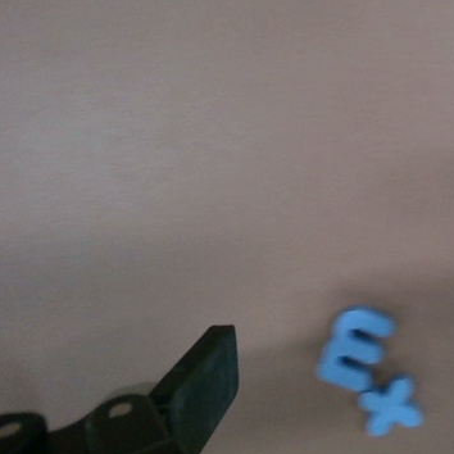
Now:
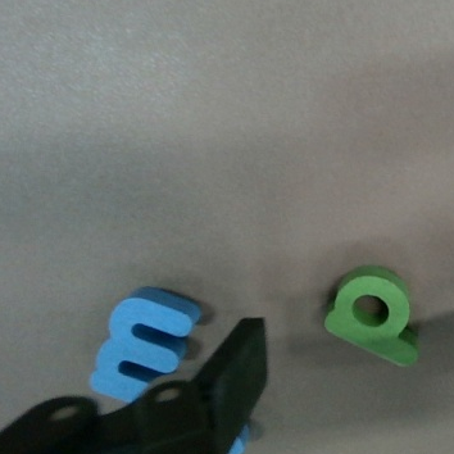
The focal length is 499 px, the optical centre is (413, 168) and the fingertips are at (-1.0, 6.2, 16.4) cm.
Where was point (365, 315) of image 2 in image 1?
out of view
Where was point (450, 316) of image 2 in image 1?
out of view
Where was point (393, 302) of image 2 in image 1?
out of view
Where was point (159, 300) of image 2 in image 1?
[368, 312]
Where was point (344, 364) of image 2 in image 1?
out of view
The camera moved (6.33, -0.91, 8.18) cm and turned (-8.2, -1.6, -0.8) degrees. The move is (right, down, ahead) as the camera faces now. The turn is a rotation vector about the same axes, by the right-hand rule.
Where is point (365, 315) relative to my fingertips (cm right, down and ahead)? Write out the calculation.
Same point in image 1: out of view, so can't triangulate
Depth ≈ 15.9 cm
Right of the camera = (x − centre x) × depth / focal length = (365 − 413) × 15.9 / 499 = -1.5 cm
Down from the camera = (y − centre y) × depth / focal length = (315 − 168) × 15.9 / 499 = 4.7 cm
From the fingertips = (right, down, depth) − fingertips = (-1.5, 4.7, 15.9) − (-1.0, 6.2, 16.4) = (-0.5, -1.5, -0.5) cm
Would closing now pinch that exact spot? maybe
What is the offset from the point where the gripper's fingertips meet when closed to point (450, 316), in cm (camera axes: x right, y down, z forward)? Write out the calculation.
Same point in image 1: out of view, so can't triangulate
Depth ≈ 16.3 cm
Right of the camera = (x − centre x) × depth / focal length = (450 − 413) × 16.3 / 499 = 1.2 cm
Down from the camera = (y − centre y) × depth / focal length = (316 − 168) × 16.3 / 499 = 4.8 cm
From the fingertips = (right, down, depth) − fingertips = (1.2, 4.8, 16.3) − (-1.0, 6.2, 16.4) = (2.2, -1.4, -0.1) cm
Would closing now pinch that exact spot? maybe
